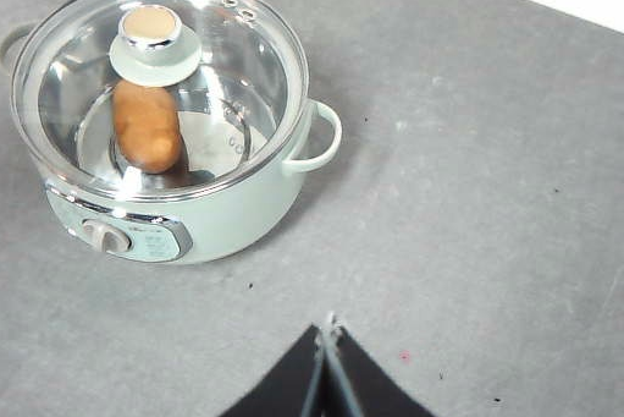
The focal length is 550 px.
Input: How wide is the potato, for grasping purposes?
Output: 54 millimeters
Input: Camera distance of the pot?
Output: 460 millimeters
